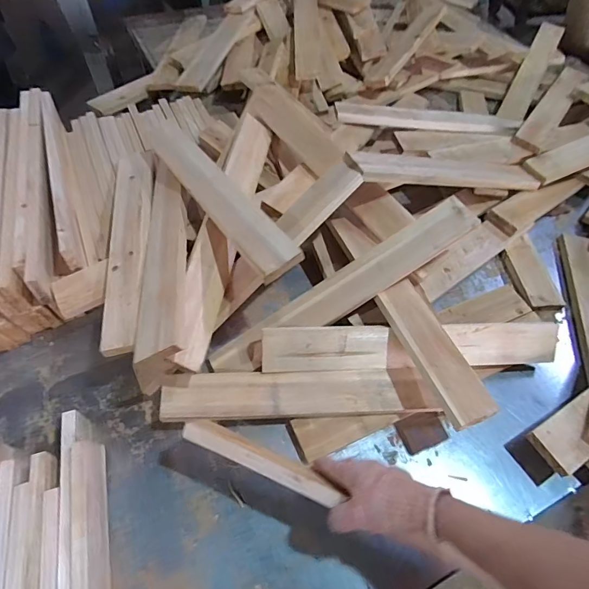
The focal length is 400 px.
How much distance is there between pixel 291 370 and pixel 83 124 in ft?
2.63

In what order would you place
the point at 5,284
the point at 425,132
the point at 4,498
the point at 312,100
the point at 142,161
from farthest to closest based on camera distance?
the point at 312,100 > the point at 425,132 > the point at 142,161 > the point at 5,284 > the point at 4,498

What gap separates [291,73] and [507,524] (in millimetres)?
1120

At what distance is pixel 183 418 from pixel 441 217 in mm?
514

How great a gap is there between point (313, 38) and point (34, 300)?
1.01 metres

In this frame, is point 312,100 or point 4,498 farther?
point 312,100

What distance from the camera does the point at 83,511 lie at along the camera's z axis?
49.7 centimetres

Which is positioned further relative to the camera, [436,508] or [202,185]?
[202,185]

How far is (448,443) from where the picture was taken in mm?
651

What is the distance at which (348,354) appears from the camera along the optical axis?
0.65 metres

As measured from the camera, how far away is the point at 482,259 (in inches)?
32.10

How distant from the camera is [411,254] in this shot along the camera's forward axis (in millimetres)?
656

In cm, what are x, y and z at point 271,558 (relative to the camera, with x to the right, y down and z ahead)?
(-3.1, 35.5, 53.7)

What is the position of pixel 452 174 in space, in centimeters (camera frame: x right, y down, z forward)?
(33.2, -25.3, 84.4)

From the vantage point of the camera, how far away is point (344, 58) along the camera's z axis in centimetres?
124.5

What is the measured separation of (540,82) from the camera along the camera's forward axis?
1.27 m

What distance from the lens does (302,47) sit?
44.08 inches

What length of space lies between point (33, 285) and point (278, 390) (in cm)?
42.1

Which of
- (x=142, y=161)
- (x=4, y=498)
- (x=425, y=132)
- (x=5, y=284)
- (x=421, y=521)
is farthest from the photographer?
(x=425, y=132)

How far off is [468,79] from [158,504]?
150.5cm

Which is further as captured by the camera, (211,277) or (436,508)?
(211,277)

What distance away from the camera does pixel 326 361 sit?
0.65 meters

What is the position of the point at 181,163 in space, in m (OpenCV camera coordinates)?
(-0.213, -0.248, 0.757)
